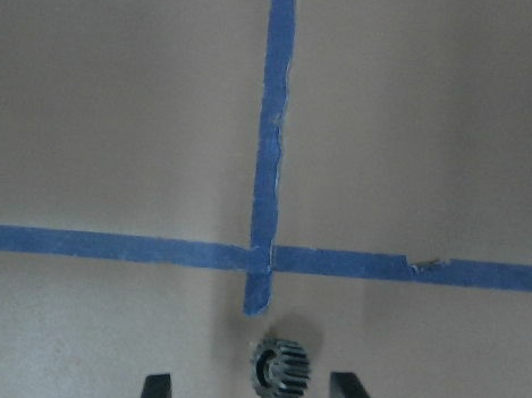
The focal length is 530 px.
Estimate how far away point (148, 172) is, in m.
0.201
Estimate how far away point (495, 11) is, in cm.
19.5
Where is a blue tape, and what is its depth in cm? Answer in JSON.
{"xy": [280, 31], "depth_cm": 19.7}
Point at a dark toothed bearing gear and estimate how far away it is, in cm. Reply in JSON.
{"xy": [280, 363], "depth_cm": 19.8}
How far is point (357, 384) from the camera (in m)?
0.146
